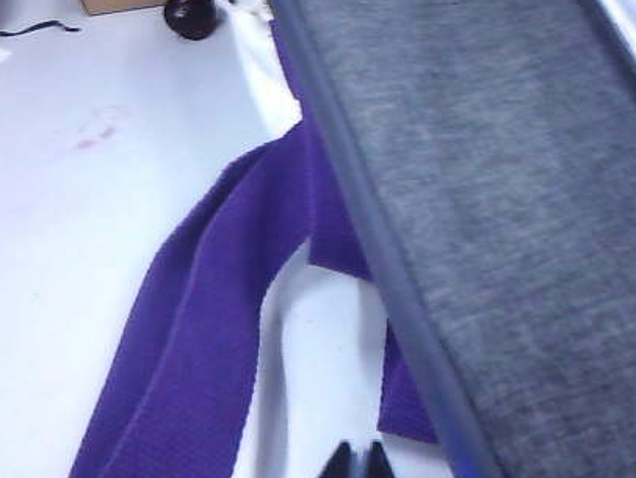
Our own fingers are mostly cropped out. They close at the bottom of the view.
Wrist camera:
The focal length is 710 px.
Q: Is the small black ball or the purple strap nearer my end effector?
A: purple strap
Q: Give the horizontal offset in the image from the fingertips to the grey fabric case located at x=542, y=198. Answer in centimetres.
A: right: 3.7
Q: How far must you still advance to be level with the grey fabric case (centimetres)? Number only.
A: 9.1
